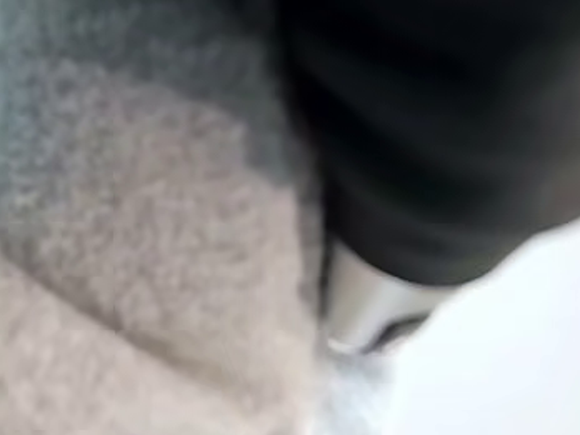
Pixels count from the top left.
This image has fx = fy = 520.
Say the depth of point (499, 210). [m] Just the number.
0.071

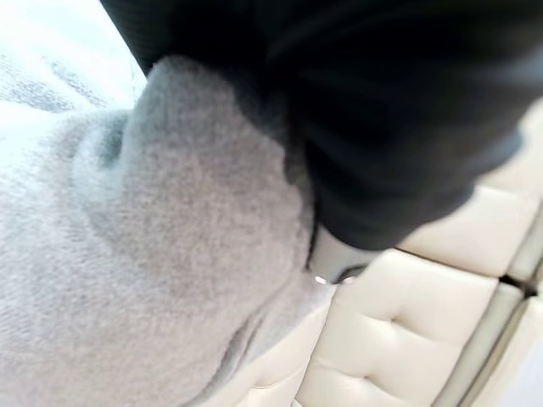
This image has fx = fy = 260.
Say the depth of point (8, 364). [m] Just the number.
0.073

